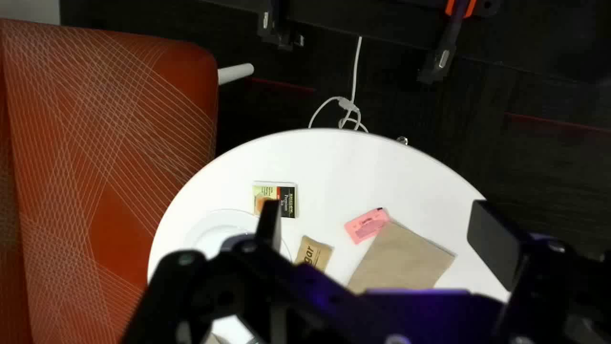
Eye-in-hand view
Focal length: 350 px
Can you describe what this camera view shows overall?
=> A round white table stands on a dark floor beside an orange-red chair with a pattern of crossing pale lines. On the table are a plate, a few small packets and a folded brown piece of paper or napkin. Dark gripper parts cover the bottom of the view, and a white cable lies on the floor behind the table.
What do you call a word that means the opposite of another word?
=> An antonym
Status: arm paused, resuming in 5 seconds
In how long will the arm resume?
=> 5 seconds
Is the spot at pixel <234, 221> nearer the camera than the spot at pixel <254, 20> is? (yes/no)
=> Yes.
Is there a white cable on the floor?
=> Yes, a white cable lies on the floor behind the table.
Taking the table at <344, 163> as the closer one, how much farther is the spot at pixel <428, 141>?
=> 30 inches.
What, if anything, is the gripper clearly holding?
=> Nothing that can be clearly seen
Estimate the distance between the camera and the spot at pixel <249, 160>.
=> 20 inches.
